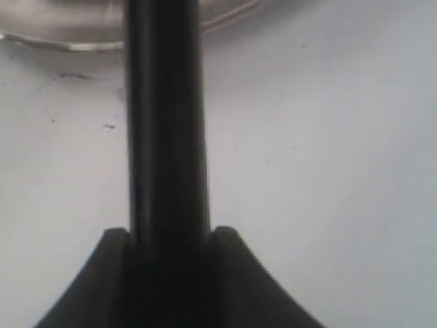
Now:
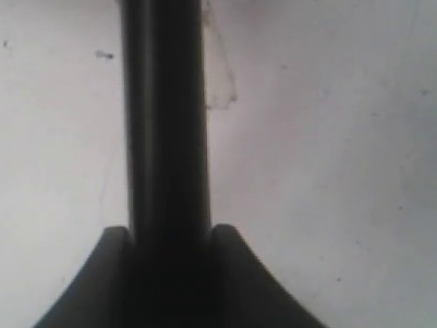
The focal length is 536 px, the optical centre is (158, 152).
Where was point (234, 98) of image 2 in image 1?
hidden
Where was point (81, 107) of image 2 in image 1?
[96, 161]
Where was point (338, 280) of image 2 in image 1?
hidden
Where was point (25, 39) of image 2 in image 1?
[67, 119]
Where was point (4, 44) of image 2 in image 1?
[55, 122]
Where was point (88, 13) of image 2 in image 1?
[106, 104]
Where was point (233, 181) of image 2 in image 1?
hidden
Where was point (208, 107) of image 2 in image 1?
hidden
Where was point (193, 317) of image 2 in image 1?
on the gripper
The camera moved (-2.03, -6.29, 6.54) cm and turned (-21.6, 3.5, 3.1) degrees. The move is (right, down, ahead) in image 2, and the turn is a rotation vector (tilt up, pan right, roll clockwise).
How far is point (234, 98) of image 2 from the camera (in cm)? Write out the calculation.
In image 1: hidden, so can't triangulate
Depth ~ 12.9 cm
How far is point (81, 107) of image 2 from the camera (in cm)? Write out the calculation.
In image 1: (96, 161)
Lens distortion: small
Corrected for the turn = (96, 161) rotated by (21.6, -3.5, -3.1) degrees = (52, -46)
Shift in y = -46 - 107 = -153 px
Pixels from centre = -46 - 152 = -198 px
Depth = (focal length * move down - pixels from centre * move ahead) / shift = (536 * (-6.29) - (-198) * 6.54) / (-153) = (-3371.44 - (-1294.92)) / (-153) = -2076.52 / (-153) = 13.6 cm
